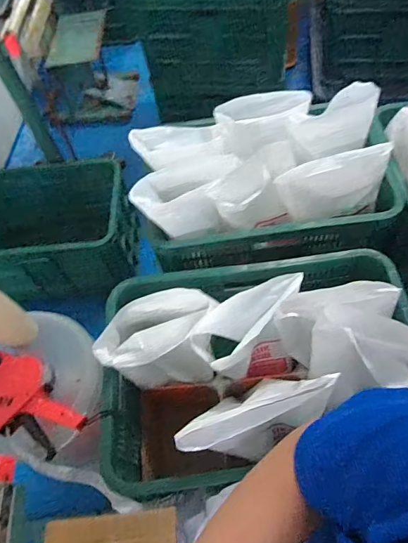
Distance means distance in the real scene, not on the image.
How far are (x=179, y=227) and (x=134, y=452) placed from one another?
42.9 cm

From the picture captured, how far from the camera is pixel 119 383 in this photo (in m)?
0.669

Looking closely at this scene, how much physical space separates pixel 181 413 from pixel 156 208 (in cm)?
43.6

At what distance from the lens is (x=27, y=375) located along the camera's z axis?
67.3 centimetres

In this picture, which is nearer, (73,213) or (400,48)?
(400,48)

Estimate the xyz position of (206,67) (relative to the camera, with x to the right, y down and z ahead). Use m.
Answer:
(0.014, -0.747, 1.502)

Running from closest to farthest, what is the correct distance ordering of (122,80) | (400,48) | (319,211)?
(319,211) → (400,48) → (122,80)

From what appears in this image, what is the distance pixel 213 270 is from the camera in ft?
2.410

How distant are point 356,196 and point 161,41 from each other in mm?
1027

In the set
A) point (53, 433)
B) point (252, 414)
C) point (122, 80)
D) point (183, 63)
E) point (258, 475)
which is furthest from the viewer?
point (122, 80)

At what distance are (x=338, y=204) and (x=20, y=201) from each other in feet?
3.763

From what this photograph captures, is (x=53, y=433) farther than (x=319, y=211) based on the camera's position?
No

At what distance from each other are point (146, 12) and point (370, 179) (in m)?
1.054

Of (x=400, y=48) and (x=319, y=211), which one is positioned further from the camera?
(x=400, y=48)

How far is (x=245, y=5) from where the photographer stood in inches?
53.86

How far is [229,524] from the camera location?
1.048ft

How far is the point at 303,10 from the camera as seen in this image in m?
1.863

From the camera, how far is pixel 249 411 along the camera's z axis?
1.769 feet

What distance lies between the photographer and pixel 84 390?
0.698 meters

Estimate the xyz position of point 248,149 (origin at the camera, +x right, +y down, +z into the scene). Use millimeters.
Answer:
(93, -244, 813)

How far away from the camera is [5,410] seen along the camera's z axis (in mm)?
638

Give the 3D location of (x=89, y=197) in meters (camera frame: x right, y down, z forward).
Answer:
(-0.456, -0.296, 1.663)

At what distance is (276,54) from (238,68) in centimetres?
14.5
